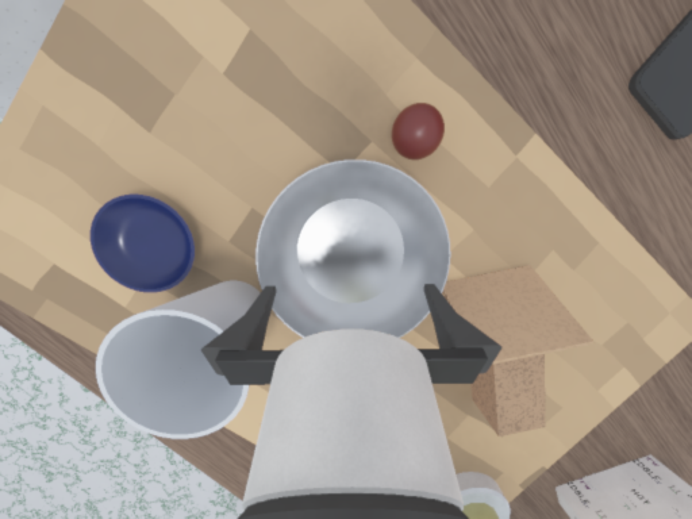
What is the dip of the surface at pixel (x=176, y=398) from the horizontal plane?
~82 degrees
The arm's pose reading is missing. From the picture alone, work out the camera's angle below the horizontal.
~77 degrees
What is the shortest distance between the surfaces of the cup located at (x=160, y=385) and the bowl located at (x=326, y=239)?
~0.013 m
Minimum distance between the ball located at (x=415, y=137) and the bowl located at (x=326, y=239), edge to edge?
~0.019 m
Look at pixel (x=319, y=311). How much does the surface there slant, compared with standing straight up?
~44 degrees
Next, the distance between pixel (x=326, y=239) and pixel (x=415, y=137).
~0.107 m
